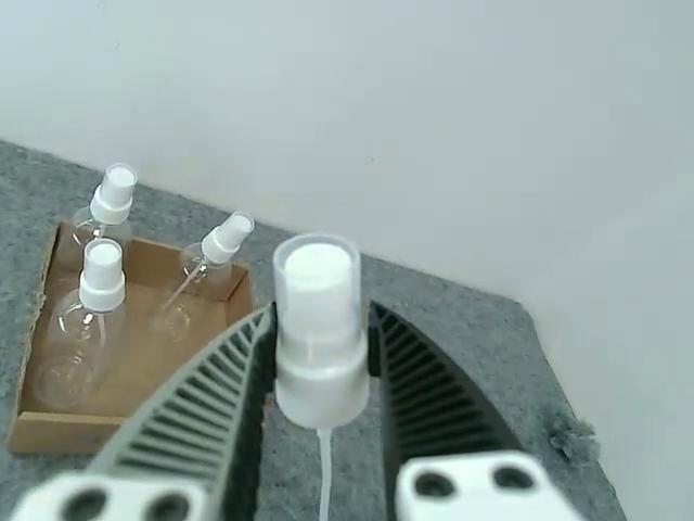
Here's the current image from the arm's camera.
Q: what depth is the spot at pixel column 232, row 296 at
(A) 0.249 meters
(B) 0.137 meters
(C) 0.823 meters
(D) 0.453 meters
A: (D)
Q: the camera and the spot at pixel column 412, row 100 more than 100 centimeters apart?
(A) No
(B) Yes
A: (A)
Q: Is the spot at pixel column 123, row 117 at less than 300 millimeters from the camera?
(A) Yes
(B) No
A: (B)
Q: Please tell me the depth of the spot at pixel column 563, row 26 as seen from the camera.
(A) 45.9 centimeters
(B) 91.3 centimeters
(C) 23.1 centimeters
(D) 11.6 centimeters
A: (A)
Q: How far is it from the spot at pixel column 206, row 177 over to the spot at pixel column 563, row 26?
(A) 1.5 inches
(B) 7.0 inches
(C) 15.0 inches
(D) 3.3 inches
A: (C)
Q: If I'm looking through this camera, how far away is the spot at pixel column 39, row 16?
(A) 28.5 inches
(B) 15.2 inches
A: (B)
